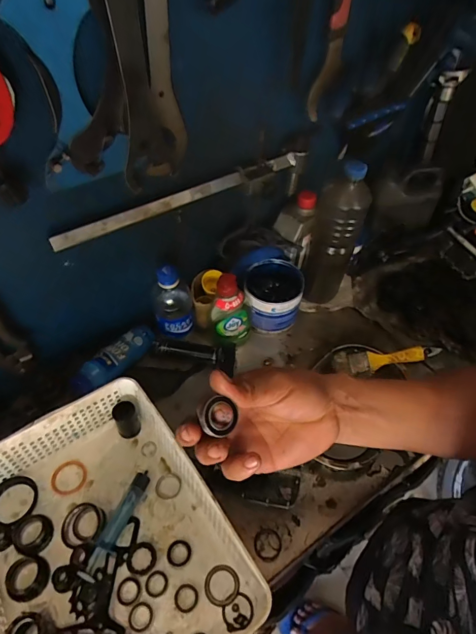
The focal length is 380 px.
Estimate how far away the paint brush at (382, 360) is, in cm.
61.8
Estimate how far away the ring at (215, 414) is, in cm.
27.9
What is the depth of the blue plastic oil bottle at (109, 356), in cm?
59.3
